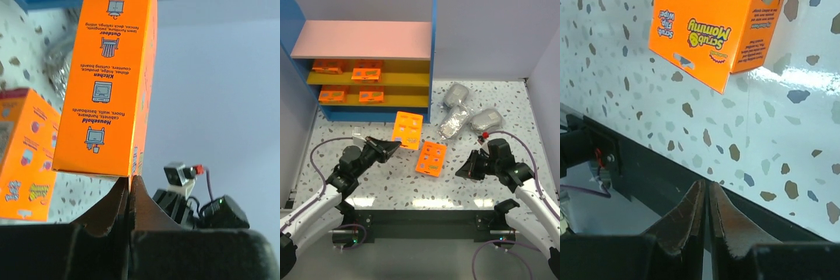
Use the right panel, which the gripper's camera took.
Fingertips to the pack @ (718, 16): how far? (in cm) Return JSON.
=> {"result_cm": 13.2}
